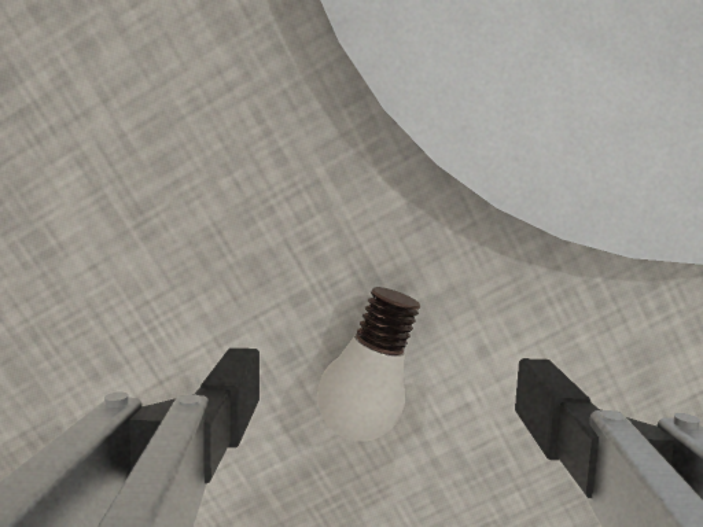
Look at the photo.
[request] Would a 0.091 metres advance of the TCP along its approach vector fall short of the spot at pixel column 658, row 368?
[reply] no
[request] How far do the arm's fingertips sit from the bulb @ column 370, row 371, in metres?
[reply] 0.016
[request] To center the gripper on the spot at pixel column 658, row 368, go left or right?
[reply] right
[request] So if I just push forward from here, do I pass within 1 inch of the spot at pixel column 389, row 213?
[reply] no
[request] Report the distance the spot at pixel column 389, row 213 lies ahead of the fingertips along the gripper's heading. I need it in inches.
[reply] 1.5
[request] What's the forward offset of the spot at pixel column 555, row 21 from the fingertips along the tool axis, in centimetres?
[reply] 3.2
